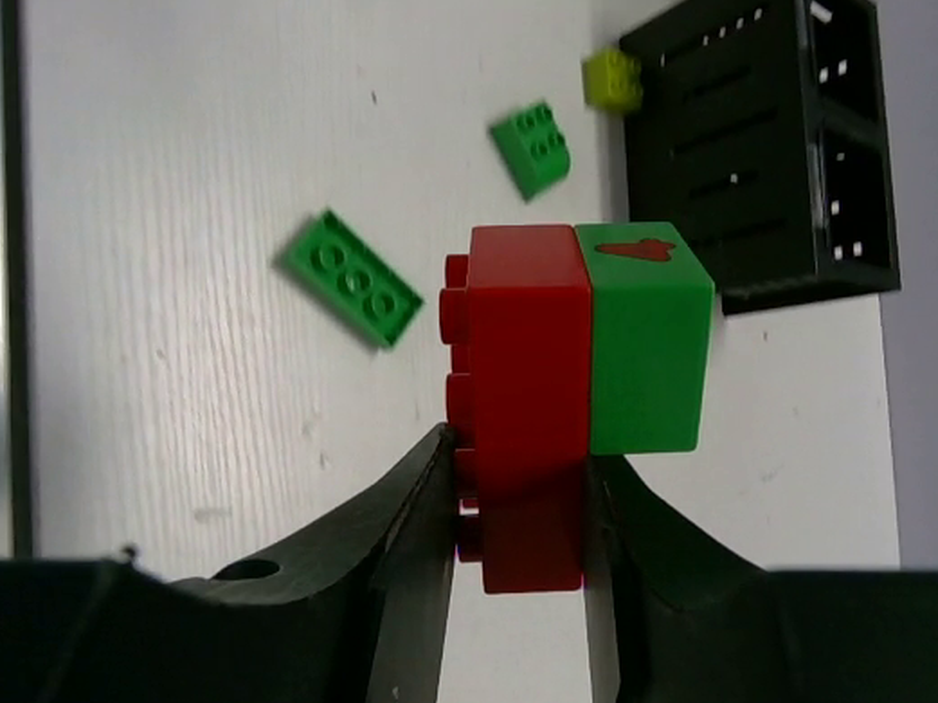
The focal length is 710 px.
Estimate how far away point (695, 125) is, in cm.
42.9
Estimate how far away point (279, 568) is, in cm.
7.6
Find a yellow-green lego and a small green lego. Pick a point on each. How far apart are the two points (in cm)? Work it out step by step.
Yellow-green lego: at (613, 89), depth ≈ 44.3 cm
Small green lego: at (528, 139), depth ≈ 39.3 cm
Gap in the image plane ≈ 7.0 cm
Depth gap = 44.3 - 39.3 = 5.0 cm
Straight-line distance = sqrt(gap in the image plane^2 + depth gap^2) = sqrt(7.0^2 + 5.0^2) = 8.6 cm
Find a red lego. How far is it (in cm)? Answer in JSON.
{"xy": [517, 296], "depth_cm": 10.8}
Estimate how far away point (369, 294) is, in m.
0.332
